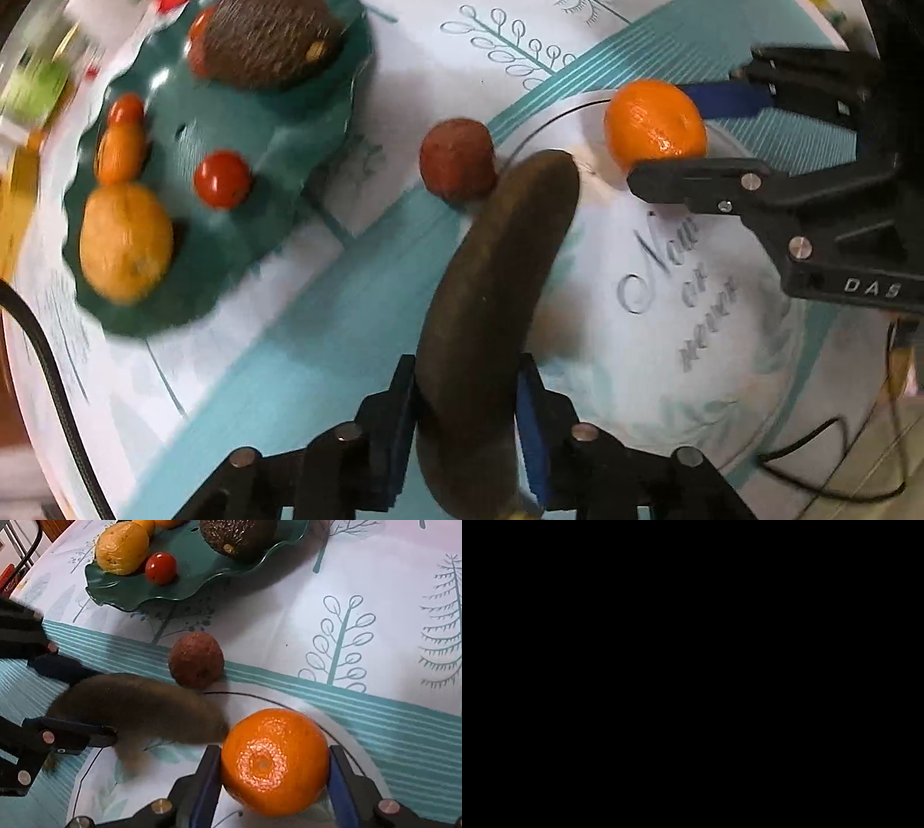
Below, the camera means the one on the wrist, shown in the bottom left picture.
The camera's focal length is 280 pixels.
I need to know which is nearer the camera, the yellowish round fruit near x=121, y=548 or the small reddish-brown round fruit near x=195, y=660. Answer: The small reddish-brown round fruit.
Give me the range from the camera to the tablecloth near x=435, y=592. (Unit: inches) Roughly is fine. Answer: 7 inches.
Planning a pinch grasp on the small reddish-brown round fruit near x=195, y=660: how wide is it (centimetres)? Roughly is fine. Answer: 3 centimetres.
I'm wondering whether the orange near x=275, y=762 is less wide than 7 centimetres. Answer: Yes.
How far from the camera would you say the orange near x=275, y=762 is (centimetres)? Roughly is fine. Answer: 10 centimetres.
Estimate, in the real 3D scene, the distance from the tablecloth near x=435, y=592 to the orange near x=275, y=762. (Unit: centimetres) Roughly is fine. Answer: 16 centimetres.
